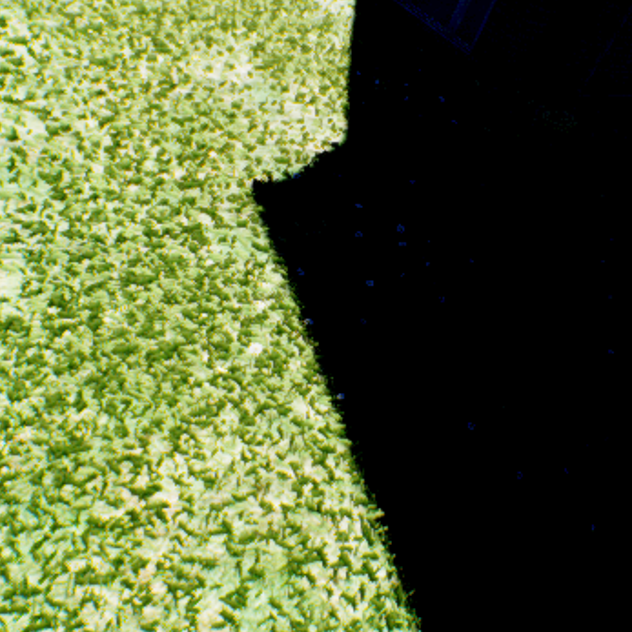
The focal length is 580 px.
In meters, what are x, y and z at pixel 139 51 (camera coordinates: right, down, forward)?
(-2.22, -3.41, 7.50)

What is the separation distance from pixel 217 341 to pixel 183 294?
1.75 feet

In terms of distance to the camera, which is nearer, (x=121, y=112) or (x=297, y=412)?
(x=297, y=412)

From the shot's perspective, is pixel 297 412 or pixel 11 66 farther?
pixel 11 66

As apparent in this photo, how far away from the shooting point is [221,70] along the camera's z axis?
767 centimetres

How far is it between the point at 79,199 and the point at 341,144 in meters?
3.06

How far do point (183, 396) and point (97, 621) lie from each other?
1.37m

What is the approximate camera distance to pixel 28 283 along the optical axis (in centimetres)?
468

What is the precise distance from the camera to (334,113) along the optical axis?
7367mm

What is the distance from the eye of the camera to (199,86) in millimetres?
7284

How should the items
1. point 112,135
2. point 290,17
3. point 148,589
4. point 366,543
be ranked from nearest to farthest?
point 148,589, point 366,543, point 112,135, point 290,17

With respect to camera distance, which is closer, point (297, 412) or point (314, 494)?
point (314, 494)

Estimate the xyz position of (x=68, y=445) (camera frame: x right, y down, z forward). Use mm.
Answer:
(-1453, 744, 3892)

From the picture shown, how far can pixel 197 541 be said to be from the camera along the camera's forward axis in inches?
147

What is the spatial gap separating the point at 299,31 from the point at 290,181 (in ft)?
12.9

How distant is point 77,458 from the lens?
3938 mm

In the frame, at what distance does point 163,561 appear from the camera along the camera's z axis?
145 inches

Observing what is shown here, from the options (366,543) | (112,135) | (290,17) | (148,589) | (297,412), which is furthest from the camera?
(290,17)

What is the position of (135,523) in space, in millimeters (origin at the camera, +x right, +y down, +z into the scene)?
(-1005, 1169, 3735)

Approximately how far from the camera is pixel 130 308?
475 centimetres

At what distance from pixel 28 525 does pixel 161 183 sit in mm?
3373

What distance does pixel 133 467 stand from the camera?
399 centimetres

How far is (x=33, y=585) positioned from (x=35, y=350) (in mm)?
1582
